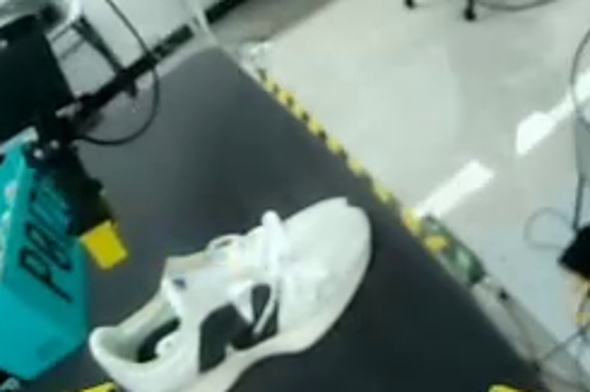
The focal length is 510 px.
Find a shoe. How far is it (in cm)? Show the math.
Pixel: (254, 297)
Edges: (207, 249), (272, 355)
Size in pixels = √((272 - 207)² + (355 - 249)²) = 124 px
Actual size ≈ 11.8 cm
Distance = focal length × actual size / size in pixels = 510 × 11.8 / 124 = 48.5 cm
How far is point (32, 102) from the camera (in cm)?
31.7
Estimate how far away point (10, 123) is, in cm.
31.3
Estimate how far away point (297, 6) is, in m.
2.916
